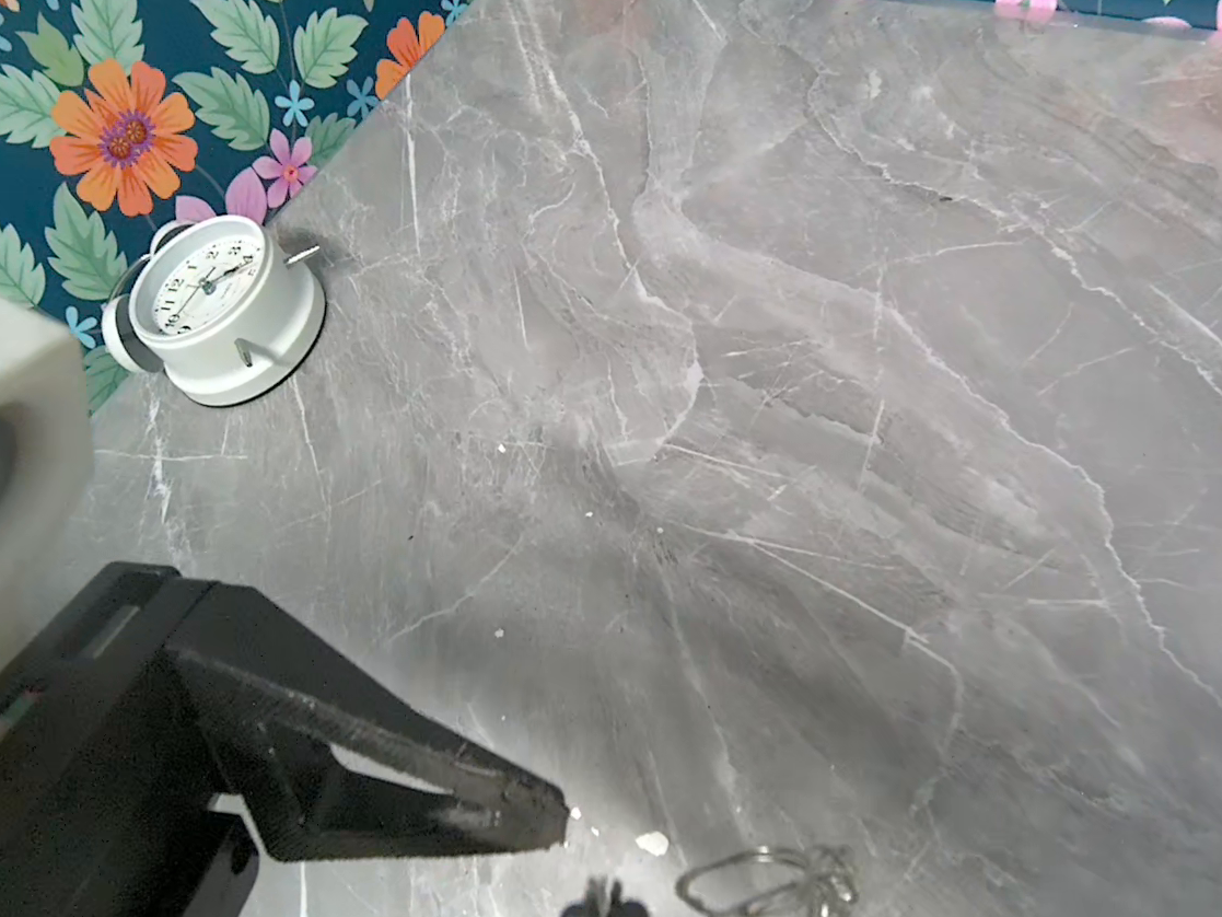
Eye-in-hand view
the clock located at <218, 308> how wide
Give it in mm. Approximately 127 mm.
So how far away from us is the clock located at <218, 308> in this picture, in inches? Approximately 18.4 in.
